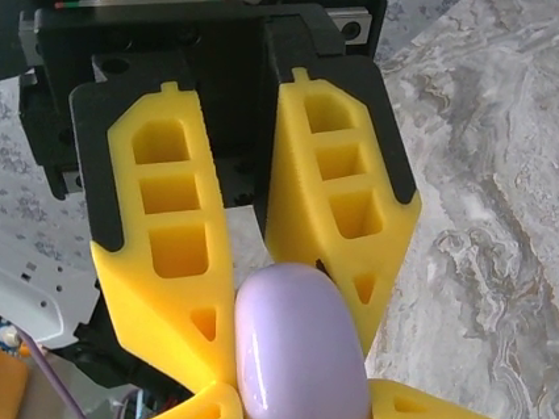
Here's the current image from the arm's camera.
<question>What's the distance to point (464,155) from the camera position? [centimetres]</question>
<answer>46.2 centimetres.</answer>
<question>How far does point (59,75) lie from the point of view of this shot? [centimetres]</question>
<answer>12.1 centimetres.</answer>
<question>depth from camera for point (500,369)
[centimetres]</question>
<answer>33.1 centimetres.</answer>
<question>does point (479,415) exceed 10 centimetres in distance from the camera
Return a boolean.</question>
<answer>False</answer>
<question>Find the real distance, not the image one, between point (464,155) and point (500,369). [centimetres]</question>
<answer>20.5 centimetres.</answer>
